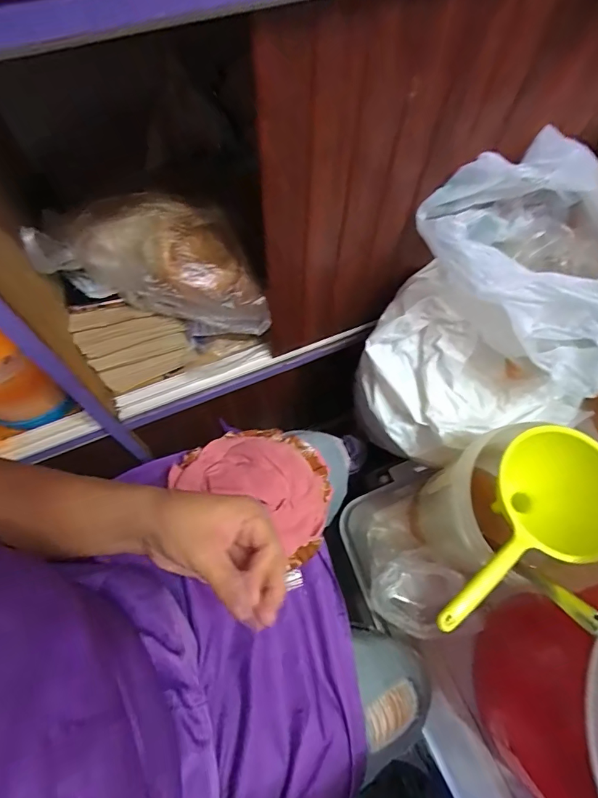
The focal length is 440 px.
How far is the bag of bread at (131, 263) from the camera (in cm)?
50.5
